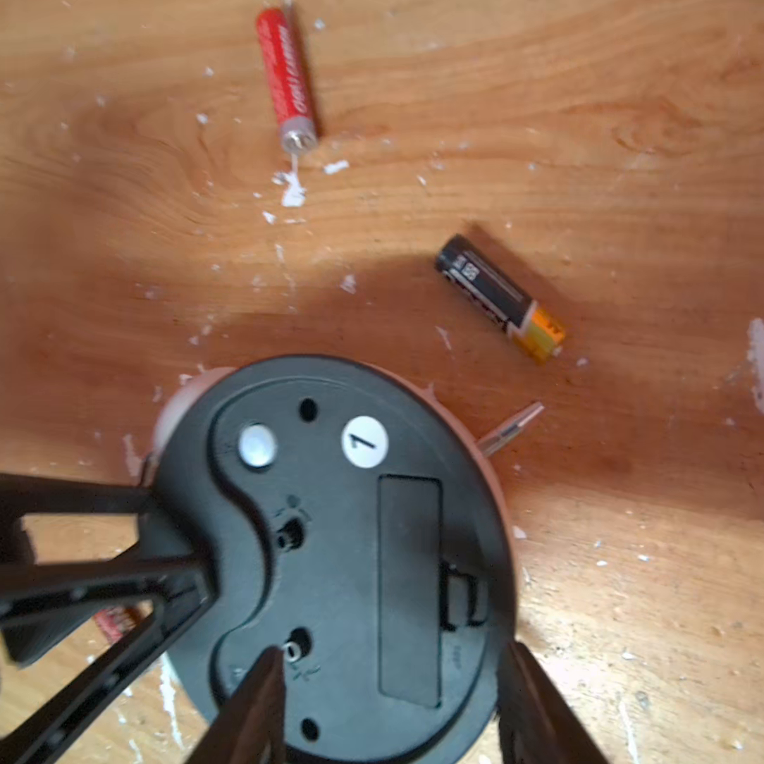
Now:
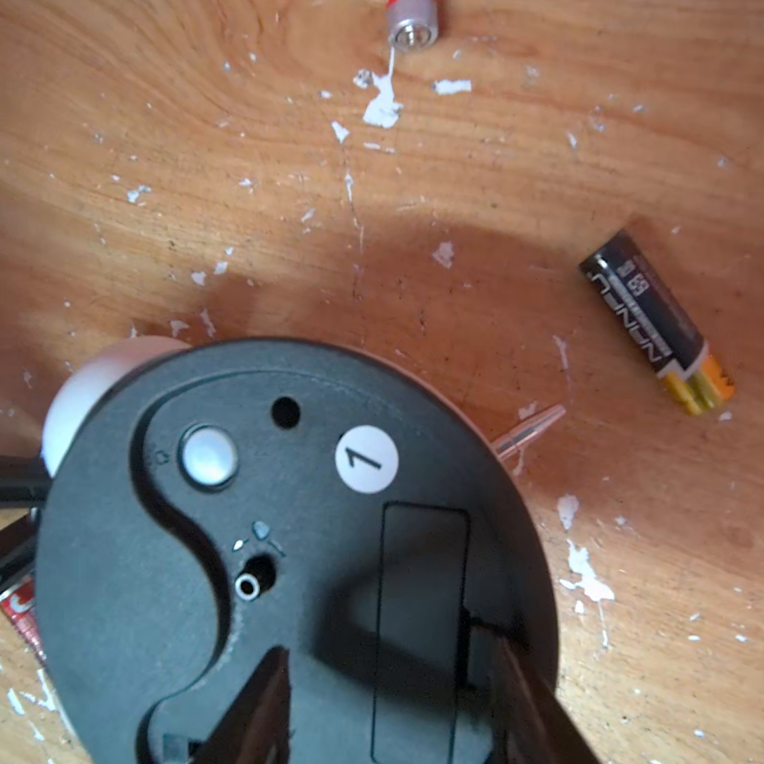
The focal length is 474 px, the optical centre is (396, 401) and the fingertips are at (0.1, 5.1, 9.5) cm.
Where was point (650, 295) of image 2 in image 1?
[482, 276]
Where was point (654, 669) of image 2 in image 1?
[574, 598]
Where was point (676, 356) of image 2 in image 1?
[511, 318]
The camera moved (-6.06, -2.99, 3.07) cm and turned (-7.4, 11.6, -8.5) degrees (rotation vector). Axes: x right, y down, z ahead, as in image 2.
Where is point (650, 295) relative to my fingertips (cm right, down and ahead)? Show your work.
Match in image 1: (482, 276)
Lens distortion: small
With the camera's turn undone = (482, 276) rotated by (7.4, -11.6, 8.5) degrees = (409, 219)
Parallax in x = 409 - 650 = -241 px
Pixels from centre = 409 - 396 = 13 px
Depth = (focal length * move right - pixels from centre * move ahead) / parallax = (474 * (-6.06) - 13 * 3.07) / (-241) = (-2872.44 - 39.91) / (-241) = -2912.35 / (-241) = 12.1 cm
Right of the camera ≈ 6.5 cm
Down from the camera ≈ -2.5 cm
From the fingertips = (right, down, depth) - fingertips = (6.5, -2.5, 12.1) - (0.1, 5.1, 9.5) = (6.4, -7.6, 2.6) cm
Between the fingers? no
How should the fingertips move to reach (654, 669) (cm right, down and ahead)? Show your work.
Match in image 1: (574, 598)
Lens distortion: small
With the camera's turn undone = (574, 598) rotated by (7.4, -11.6, 8.5) degrees = (442, 537)
Parallax in x = 442 - 654 = -212 px
Pixels from centre = 442 - 396 = 46 px
Depth = (focal length * move right - pixels from centre * move ahead) / parallax = (474 * (-6.06) - 46 * 3.07) / (-212) = (-2872.44 - 141.22) / (-212) = -3013.66 / (-212) = 14.2 cm
Right of the camera ≈ 7.7 cm
Down from the camera ≈ 7.5 cm
From the fingertips = (right, down, depth) - fingertips = (7.7, 7.5, 14.2) - (0.1, 5.1, 9.5) = (7.6, 2.4, 4.7) cm
Between the fingers? no
